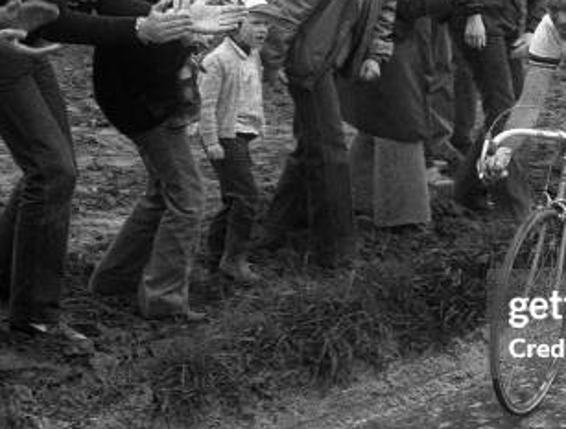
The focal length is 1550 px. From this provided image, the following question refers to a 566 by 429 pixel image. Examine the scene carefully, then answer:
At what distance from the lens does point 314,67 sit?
26.9 ft

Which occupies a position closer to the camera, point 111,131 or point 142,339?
point 142,339

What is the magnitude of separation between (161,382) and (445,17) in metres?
3.81

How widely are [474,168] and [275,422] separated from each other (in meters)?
3.45

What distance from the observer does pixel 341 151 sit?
8367mm

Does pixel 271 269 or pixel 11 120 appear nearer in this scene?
pixel 11 120

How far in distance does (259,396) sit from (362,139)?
2893mm

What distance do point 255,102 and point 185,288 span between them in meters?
1.08

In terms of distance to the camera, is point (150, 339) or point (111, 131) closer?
point (150, 339)

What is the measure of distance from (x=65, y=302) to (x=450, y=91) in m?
3.98

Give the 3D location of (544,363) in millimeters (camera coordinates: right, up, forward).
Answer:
(1195, -683, 7058)

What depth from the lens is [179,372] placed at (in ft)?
22.5

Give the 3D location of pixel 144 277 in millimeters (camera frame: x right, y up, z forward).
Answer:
(-670, -304, 7627)

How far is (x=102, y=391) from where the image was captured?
6.71 m

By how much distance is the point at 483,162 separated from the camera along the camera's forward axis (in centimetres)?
669

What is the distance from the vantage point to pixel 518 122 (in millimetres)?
7066

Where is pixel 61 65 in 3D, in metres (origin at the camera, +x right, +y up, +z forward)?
(-2.16, 1.46, 15.33)

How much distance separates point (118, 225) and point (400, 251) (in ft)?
5.48

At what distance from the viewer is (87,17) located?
22.3 ft

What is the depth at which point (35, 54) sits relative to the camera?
6660 mm

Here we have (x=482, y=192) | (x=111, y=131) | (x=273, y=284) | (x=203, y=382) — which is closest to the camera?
(x=203, y=382)

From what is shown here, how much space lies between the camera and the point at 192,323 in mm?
7621

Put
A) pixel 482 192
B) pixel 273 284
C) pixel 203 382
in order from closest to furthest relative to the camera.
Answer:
pixel 203 382, pixel 273 284, pixel 482 192
